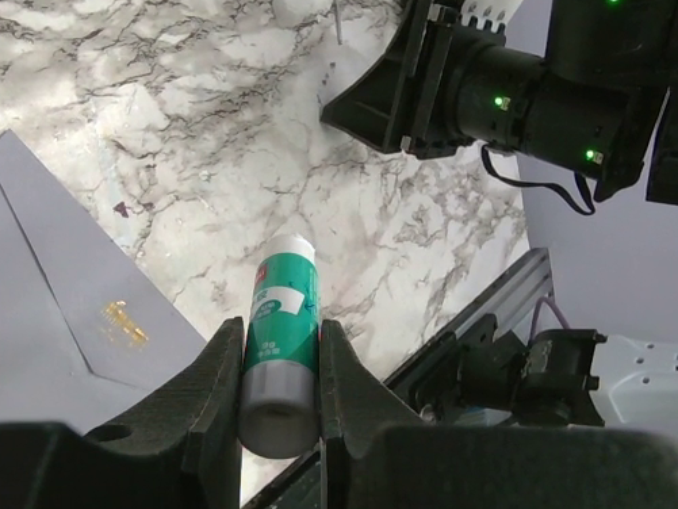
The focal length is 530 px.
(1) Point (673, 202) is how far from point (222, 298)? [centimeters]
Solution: ~26.0 cm.
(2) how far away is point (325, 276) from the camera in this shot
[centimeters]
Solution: ~42.1 cm.
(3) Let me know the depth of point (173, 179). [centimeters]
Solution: ~31.3 cm.
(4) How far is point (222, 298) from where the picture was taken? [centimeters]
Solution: ~33.9 cm.
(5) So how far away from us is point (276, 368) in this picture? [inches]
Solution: ~4.3 in.
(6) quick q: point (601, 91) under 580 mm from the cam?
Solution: Yes.
